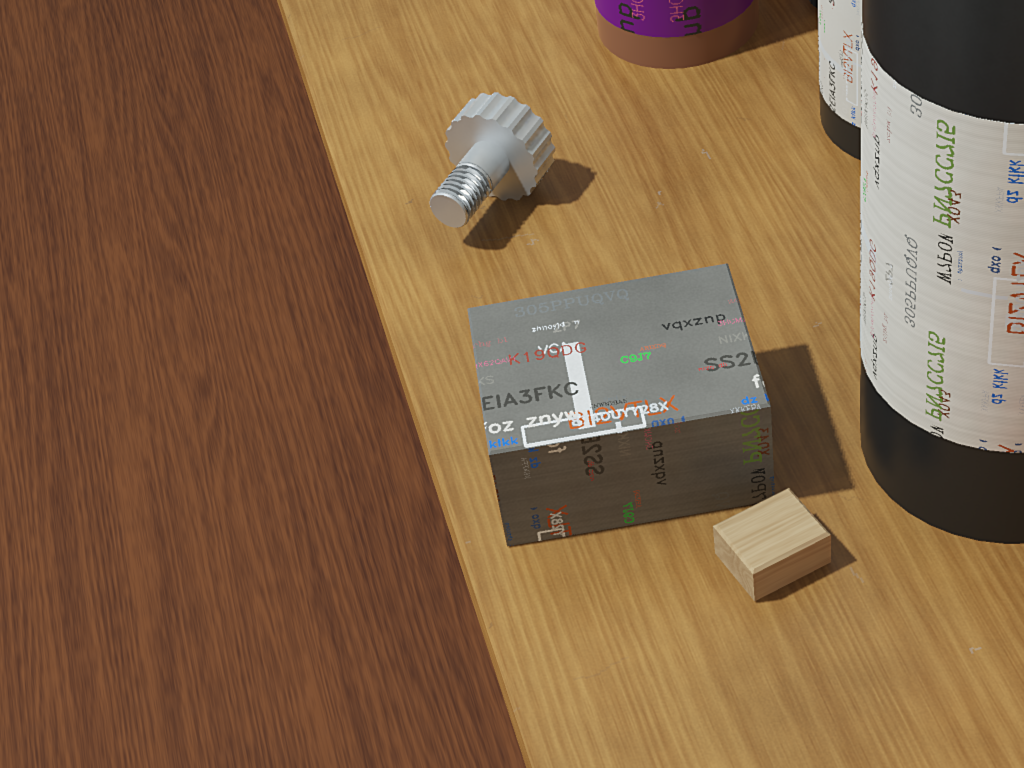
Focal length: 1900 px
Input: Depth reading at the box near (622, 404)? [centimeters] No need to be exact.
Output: 56cm
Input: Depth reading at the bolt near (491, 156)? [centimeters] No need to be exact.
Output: 68cm
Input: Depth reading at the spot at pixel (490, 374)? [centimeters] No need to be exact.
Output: 57cm
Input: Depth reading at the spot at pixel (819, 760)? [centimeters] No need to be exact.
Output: 52cm
